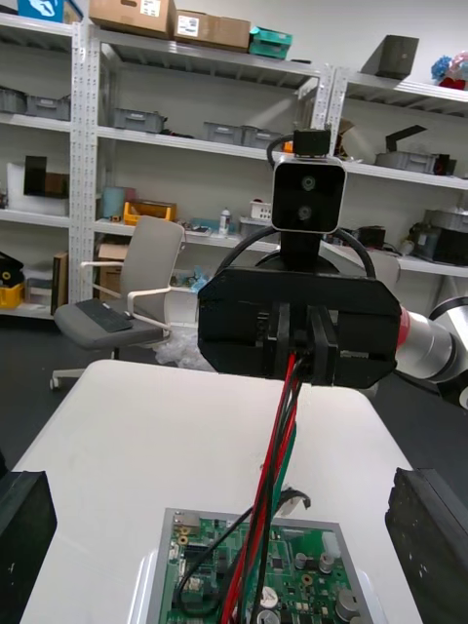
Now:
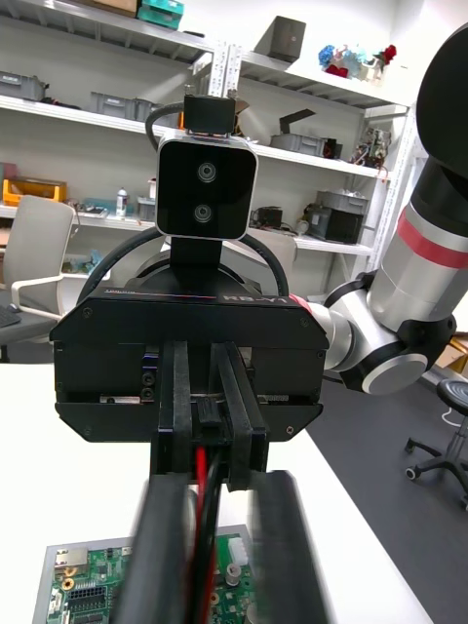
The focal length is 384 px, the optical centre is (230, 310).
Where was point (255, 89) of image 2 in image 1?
[361, 108]
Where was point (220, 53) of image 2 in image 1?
[326, 76]
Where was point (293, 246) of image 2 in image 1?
[396, 267]
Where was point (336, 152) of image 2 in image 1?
[449, 168]
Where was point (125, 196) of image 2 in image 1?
[228, 216]
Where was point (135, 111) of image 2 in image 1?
[242, 137]
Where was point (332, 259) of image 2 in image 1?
[441, 283]
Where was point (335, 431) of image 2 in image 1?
[436, 466]
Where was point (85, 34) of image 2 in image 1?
[201, 72]
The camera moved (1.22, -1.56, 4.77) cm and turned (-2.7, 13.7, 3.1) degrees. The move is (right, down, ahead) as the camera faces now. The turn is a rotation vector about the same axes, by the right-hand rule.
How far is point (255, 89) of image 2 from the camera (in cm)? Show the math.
Match in image 1: (361, 108)
Lens distortion: small
Corrected for the turn = (361, 108) rotated by (2.7, -13.7, -3.1) degrees = (255, 90)
Shift in y = 90 - 89 = 1 px, too small to triangulate
Depth by eye ~ 285.2 cm
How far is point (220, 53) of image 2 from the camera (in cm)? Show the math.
Match in image 1: (326, 76)
Lens distortion: small
Corrected for the turn = (326, 76) rotated by (2.7, -13.7, -3.1) degrees = (221, 55)
Shift in y = 55 - 53 = 2 px, too small to triangulate
Depth by eye ~ 236.4 cm
